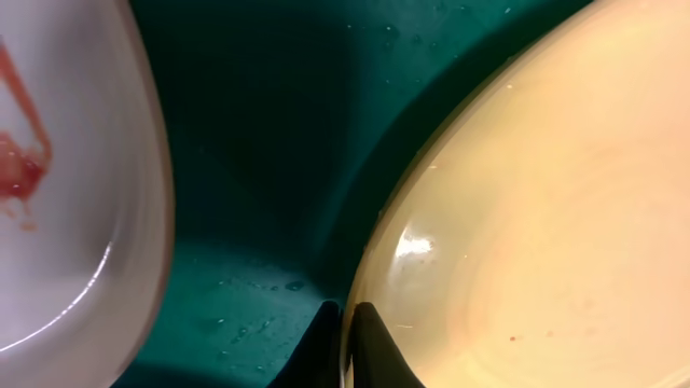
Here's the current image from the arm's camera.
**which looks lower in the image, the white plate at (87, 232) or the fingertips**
The fingertips

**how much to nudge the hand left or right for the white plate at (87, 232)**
Left: 2.3 inches

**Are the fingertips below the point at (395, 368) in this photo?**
No

